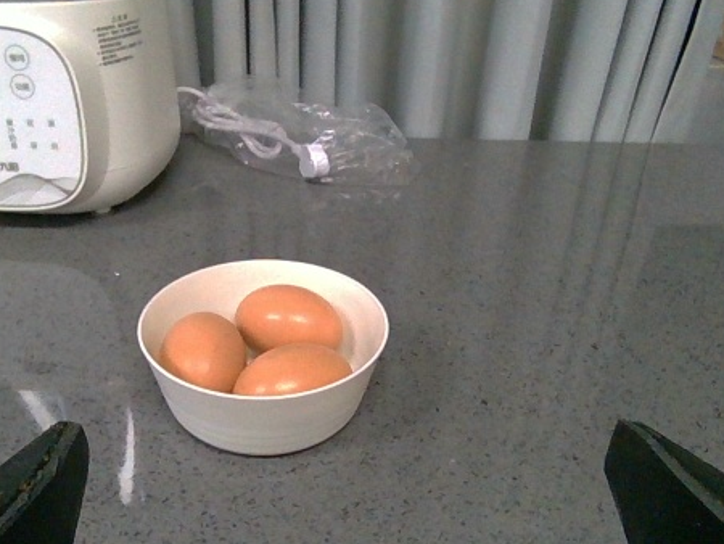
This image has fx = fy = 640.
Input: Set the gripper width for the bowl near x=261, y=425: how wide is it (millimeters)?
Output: 110
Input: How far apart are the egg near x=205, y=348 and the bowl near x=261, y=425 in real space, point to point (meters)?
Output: 0.049
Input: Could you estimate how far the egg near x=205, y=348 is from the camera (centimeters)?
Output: 30.1
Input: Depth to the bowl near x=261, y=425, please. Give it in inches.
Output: 10.8
